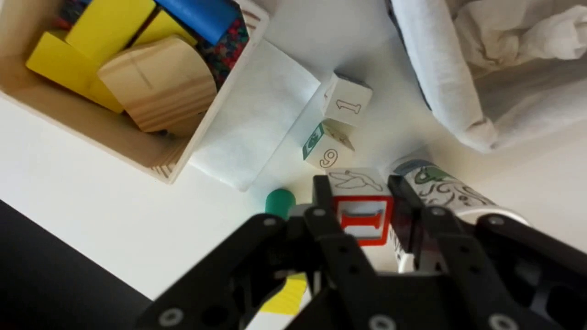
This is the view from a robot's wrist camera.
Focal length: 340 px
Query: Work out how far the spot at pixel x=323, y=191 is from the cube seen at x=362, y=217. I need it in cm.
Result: 2.4 centimetres.
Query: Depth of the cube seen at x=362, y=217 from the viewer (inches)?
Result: 6.1 inches.
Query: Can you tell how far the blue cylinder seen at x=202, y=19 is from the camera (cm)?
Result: 22.1 centimetres.
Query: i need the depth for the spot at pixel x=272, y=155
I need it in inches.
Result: 11.7 inches.
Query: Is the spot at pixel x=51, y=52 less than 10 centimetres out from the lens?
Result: No.
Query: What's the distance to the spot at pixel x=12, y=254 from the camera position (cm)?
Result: 63.1 centimetres.
